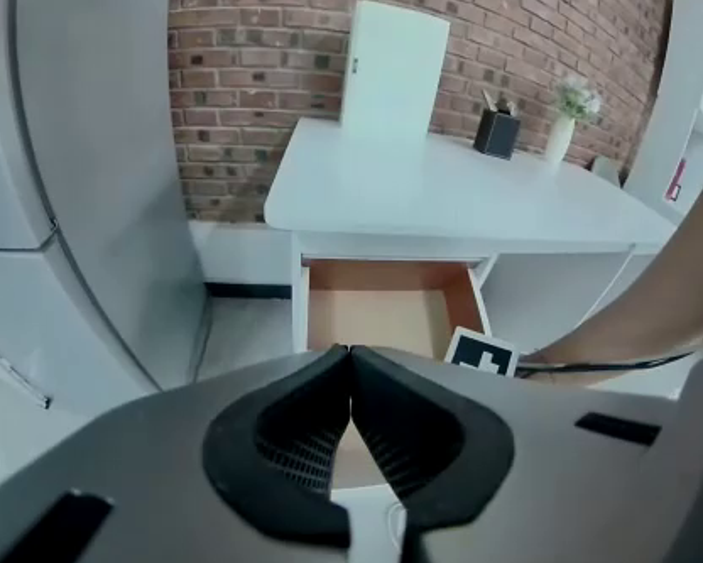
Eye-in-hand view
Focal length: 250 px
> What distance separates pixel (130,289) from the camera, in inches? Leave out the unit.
17.7
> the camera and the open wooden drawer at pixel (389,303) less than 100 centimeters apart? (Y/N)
Y
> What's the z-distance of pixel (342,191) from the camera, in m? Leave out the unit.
0.301
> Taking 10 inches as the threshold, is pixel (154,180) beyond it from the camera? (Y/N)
Y
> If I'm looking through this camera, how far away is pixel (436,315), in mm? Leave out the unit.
493
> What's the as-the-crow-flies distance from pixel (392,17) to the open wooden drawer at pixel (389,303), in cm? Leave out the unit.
64.6
